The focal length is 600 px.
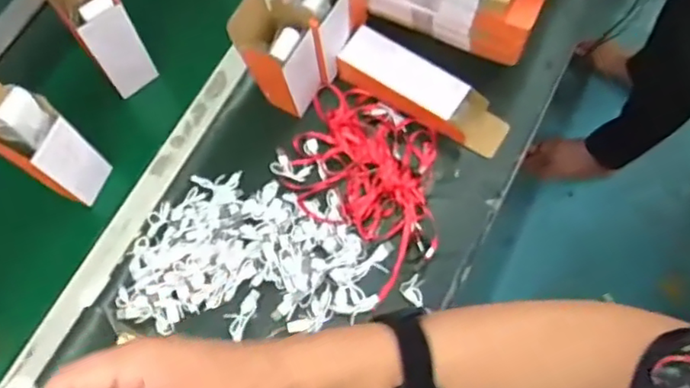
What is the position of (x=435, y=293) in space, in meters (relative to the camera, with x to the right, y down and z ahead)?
(0.116, 0.127, 0.784)

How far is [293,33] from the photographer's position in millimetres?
696

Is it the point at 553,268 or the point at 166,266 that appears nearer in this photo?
the point at 166,266

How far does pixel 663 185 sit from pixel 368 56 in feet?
3.984

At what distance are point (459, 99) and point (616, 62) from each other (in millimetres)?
1143

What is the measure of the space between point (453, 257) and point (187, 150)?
0.394 meters

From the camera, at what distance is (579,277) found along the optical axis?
5.802ft

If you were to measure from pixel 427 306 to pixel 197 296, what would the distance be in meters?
0.299

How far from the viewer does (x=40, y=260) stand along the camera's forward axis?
857 mm

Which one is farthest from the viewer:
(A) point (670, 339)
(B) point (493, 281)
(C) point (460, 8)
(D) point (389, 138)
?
(B) point (493, 281)

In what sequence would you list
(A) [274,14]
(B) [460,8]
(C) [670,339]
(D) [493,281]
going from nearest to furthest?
1. (C) [670,339]
2. (A) [274,14]
3. (B) [460,8]
4. (D) [493,281]

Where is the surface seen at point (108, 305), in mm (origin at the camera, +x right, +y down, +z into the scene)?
(-309, 144, 772)

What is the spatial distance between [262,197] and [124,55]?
0.857 ft

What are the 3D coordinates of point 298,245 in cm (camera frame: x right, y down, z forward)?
(-6.2, 6.6, 78.6)

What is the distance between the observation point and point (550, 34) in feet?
2.976

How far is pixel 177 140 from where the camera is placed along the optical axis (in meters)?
0.848

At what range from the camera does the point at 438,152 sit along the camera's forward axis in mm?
844

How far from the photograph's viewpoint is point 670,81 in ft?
4.727

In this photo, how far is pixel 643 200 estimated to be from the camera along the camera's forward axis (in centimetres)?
171.5

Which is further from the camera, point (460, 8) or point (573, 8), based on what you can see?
point (573, 8)

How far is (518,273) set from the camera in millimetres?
1764

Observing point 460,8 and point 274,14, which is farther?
point 460,8

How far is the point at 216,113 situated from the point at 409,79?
280 millimetres
